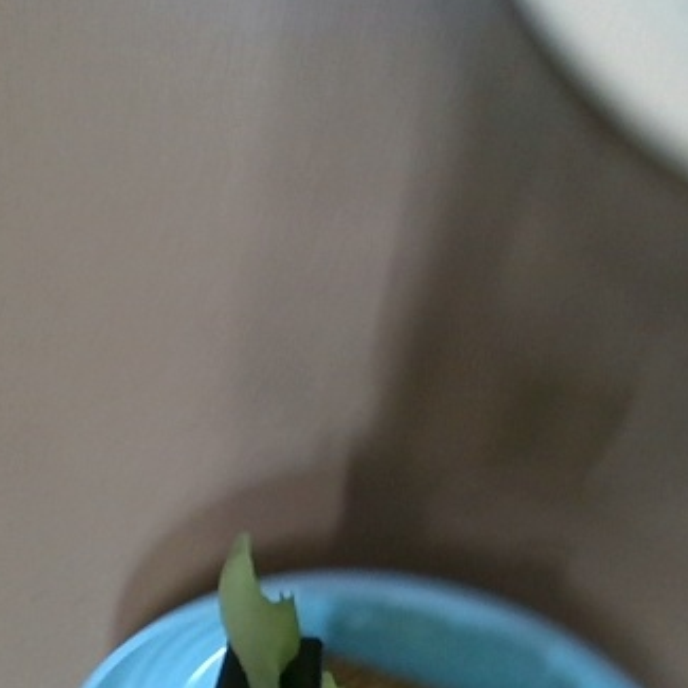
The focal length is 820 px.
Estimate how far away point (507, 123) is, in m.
0.177
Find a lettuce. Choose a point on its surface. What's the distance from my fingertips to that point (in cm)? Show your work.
Where the fingertips would meet: at (279, 686), depth: about 16.4 cm
Lettuce: at (252, 625), depth: about 15.0 cm
Ahead = object depth - fingertip depth = 15.0 - 16.4 = -1.4 cm
Right of the fingertips: about -0.4 cm
Down from the fingertips: about -1.6 cm
Straight-line distance = sqrt(ahead^2 + right^2 + down^2) = sqrt((-1.4)^2 + (-0.4)^2 + (-1.6)^2) = 2.2 cm
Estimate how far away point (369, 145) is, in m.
0.185
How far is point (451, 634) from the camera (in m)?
0.223
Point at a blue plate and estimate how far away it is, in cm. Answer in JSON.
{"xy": [498, 638], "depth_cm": 22.1}
